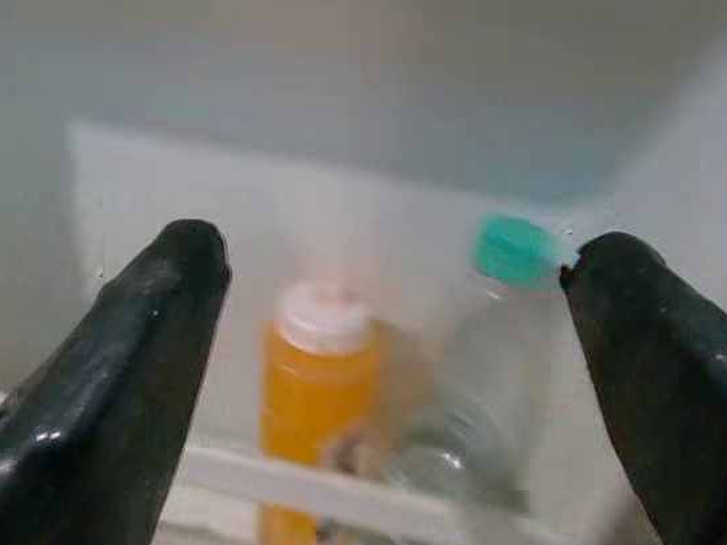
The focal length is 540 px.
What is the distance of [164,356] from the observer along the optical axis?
0.070 m

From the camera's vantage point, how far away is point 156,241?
0.288 feet

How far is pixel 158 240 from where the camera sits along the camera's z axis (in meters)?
0.088

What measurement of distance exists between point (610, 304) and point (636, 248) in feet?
0.044

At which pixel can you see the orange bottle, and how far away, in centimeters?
(316, 395), 22.9 centimeters

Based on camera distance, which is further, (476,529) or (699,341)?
(476,529)

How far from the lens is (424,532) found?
22.0 cm

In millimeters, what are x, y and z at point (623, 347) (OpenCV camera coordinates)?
(39, 11, 81)

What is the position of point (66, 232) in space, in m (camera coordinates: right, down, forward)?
(-0.161, -0.022, 0.290)

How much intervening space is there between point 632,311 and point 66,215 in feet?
0.948

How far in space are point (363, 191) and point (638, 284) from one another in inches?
7.10

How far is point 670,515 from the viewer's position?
72 mm

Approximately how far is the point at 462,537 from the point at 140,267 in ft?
0.612

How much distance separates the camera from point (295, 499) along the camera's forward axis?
9.17 inches

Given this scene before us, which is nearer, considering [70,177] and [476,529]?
[476,529]

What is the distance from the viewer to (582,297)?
95mm

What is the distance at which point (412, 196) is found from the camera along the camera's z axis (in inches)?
9.77

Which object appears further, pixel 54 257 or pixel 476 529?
pixel 54 257
